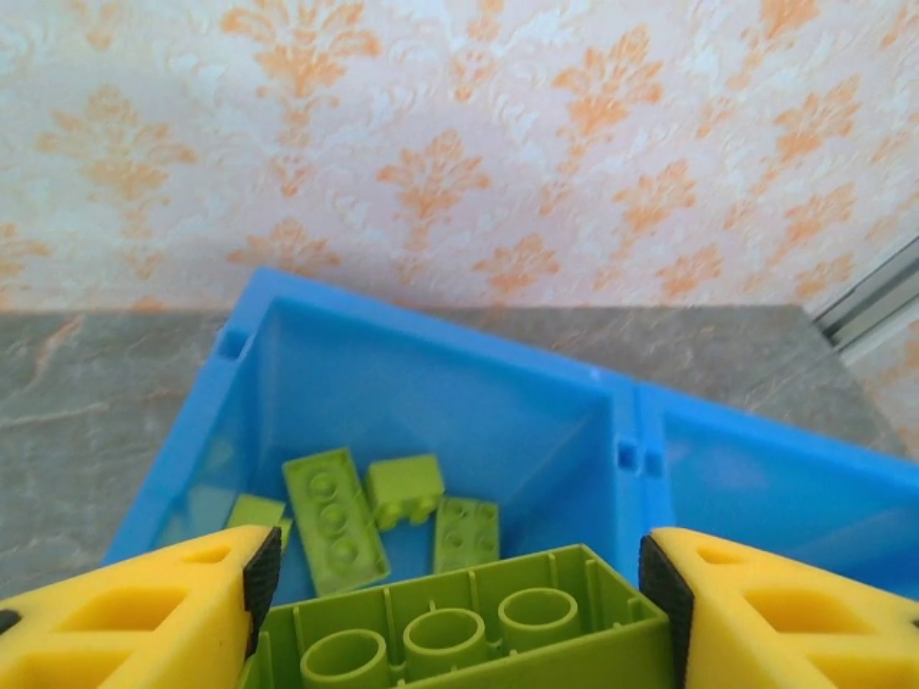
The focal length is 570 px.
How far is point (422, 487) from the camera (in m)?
0.255
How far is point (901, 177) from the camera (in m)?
0.382
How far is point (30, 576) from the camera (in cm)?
22.3
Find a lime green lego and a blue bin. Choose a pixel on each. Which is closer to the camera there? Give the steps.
Lime green lego: at (547, 620), depth ≈ 8.4 cm
Blue bin: at (313, 366), depth ≈ 22.7 cm
Compare the depths: 8.4 < 22.7
Closer: lime green lego
